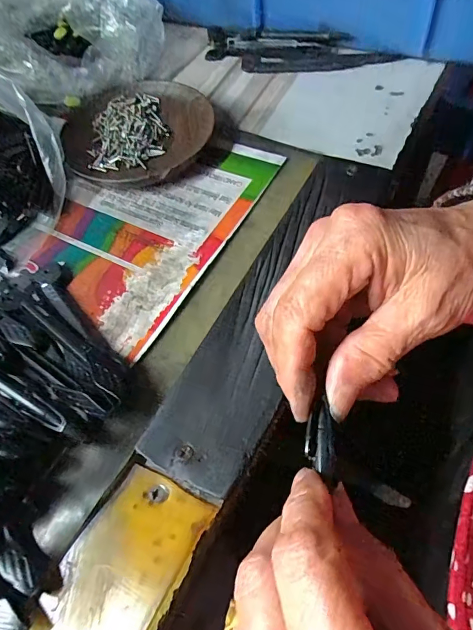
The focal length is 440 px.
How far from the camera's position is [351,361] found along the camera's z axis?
172mm

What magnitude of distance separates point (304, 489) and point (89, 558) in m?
0.099

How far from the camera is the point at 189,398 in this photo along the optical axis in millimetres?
211

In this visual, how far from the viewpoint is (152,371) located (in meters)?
0.231

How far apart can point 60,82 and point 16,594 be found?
1.143 ft

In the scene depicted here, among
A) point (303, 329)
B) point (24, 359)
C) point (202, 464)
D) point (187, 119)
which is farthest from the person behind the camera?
point (187, 119)

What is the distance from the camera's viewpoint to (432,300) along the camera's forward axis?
0.555 feet

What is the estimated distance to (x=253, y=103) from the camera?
36.8 centimetres

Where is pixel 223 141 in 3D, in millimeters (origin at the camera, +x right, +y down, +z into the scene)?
(-10, -132, 332)

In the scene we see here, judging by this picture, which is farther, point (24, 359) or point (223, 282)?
point (223, 282)

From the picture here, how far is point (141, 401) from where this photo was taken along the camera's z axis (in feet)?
0.720

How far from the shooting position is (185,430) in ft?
0.664

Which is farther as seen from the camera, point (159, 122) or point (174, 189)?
point (159, 122)

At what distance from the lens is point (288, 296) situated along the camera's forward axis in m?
0.166

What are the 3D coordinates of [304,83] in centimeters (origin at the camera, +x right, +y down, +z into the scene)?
(5.8, -19.9, 37.5)

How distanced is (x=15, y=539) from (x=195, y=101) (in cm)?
31.4

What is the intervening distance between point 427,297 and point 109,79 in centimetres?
32.3

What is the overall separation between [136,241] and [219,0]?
0.283m

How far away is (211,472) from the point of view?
192 millimetres

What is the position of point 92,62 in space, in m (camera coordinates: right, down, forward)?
(-0.118, -0.208, 0.359)

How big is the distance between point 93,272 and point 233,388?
125 millimetres

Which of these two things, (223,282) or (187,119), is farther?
(187,119)

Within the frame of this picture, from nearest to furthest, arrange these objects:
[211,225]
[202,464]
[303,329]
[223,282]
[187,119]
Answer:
1. [303,329]
2. [202,464]
3. [223,282]
4. [211,225]
5. [187,119]
